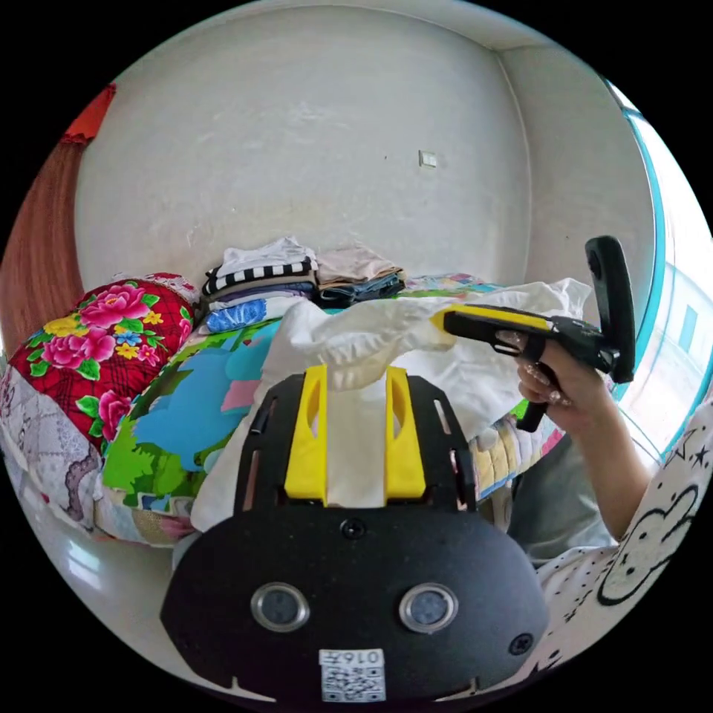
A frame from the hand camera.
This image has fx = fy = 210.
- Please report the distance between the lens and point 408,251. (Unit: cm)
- 114 centimeters from the camera.
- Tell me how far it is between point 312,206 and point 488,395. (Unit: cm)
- 111 centimeters
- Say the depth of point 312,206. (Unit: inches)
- That's 34 inches.
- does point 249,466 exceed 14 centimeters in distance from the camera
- no
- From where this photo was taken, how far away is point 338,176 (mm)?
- Approximately 817 millimeters.
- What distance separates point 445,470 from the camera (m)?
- Looks like 0.06 meters.
